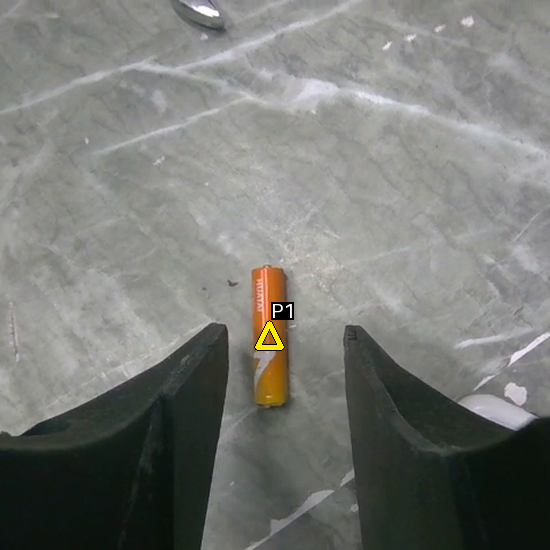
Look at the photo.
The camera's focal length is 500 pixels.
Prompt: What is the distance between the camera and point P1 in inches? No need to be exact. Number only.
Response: 6

